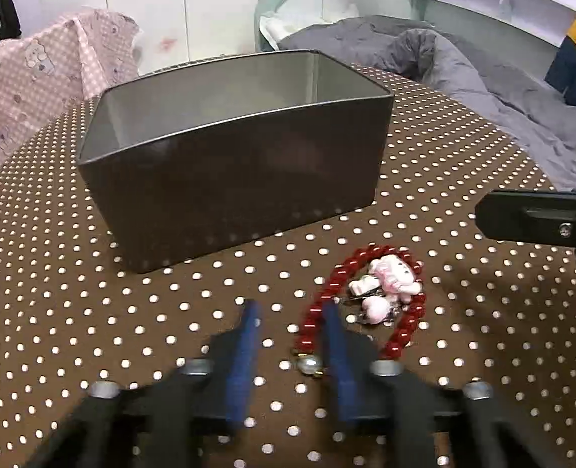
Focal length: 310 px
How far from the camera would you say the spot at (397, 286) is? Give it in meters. It's roughly 0.12 m from the lens.
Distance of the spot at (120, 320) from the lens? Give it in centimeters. It's about 12 cm away.
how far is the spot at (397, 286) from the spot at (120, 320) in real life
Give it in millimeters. That's roughly 123 mm.
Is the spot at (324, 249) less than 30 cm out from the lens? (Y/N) Y
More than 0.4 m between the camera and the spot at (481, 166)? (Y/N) N
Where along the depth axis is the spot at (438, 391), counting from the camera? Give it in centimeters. Depth: 7 cm.
